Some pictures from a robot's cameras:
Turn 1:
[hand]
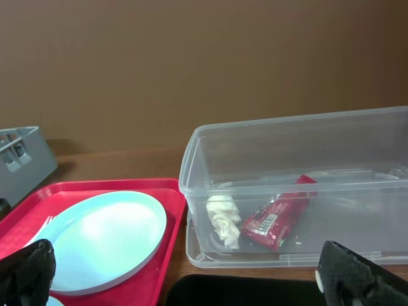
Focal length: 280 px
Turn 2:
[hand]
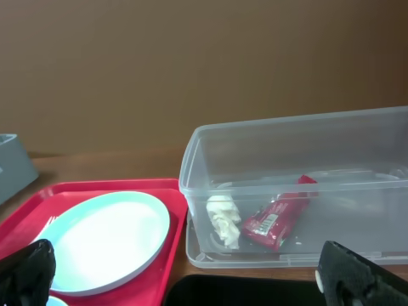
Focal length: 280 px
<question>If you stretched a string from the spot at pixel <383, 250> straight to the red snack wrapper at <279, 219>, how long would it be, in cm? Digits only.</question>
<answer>11.3</answer>
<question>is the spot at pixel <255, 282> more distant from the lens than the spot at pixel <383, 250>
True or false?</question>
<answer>False.</answer>
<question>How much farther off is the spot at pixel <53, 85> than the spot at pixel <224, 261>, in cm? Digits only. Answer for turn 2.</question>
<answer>28.3</answer>
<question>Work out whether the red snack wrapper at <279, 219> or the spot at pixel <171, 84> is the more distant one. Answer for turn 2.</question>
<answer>spot at pixel <171, 84></answer>
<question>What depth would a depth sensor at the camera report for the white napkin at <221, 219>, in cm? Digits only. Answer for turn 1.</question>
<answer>29.6</answer>
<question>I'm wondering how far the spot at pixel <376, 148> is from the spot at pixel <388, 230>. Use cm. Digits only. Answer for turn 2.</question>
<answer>17.8</answer>
